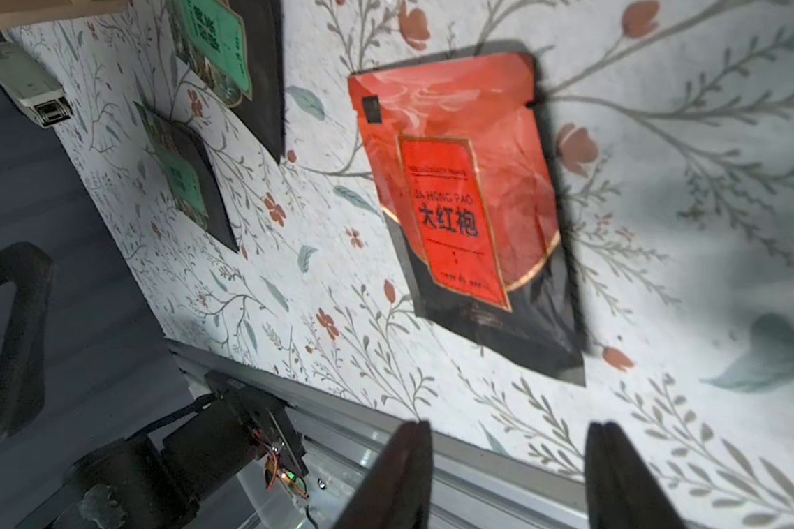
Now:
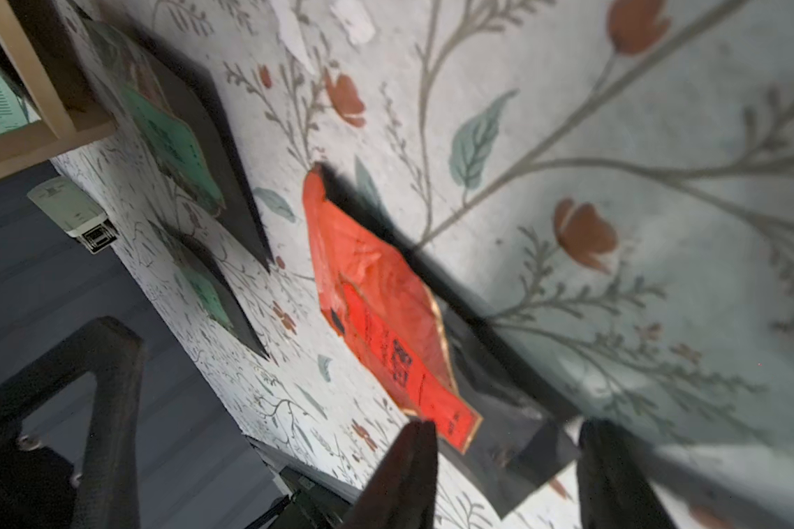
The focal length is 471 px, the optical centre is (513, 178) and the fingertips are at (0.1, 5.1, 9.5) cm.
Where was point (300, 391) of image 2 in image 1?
[265, 284]
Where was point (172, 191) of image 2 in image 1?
[179, 77]
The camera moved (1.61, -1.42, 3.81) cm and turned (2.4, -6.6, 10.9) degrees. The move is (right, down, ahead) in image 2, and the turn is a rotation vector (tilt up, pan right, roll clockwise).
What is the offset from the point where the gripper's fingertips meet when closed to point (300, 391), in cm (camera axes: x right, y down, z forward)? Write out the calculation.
In image 1: (265, 284)
Lens distortion: small
Without the rotation = (265, 284) rotated by (-2.4, 6.6, -10.9) degrees = (353, 338)
Shift in x = 353 − 300 = 53 px
Pixels from centre = 353 − 513 = -160 px
Depth = (focal length × move right − pixels from centre × move ahead) ÷ shift = (471 × 1.61 − (-160) × 3.81) ÷ 53 = (758.31 − (-609.6)) ÷ 53 = 1367.91 ÷ 53 = 25.8 cm
Right of the camera ≈ -11.6 cm
Down from the camera ≈ 10.9 cm
From the fingertips = (right, down, depth) − fingertips = (-11.6, 10.9, 25.8) − (0.1, 5.1, 9.5) = (-11.7, 5.8, 16.3) cm
If I closed now, would that point be between the fingertips? no
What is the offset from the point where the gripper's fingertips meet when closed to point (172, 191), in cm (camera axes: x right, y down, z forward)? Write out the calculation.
In image 1: (179, 77)
Lens distortion: small
Without the rotation = (179, 77) rotated by (-2.4, 6.6, -10.9) degrees = (246, 159)
Shift in x = 246 − 172 = 74 px
Pixels from centre = 246 − 513 = -267 px
Depth = (focal length × move right − pixels from centre × move ahead) ÷ shift = (471 × 1.61 − (-267) × 3.81) ÷ 74 = (758.31 − (-1017.27)) ÷ 74 = 1775.58 ÷ 74 = 24.0 cm
Right of the camera = (x − centre x) × depth ÷ focal length = (172 − 513) × 24.0 ÷ 471 = -17.4 cm
Down from the camera = (y − centre y) × depth ÷ focal length = (191 − 178) × 24.0 ÷ 471 = 0.7 cm
From the fingertips = (right, down, depth) − fingertips = (-17.4, 0.7, 24.0) − (0.1, 5.1, 9.5) = (-17.5, -4.4, 14.5) cm
If I closed now, would that point be between the fingertips? no
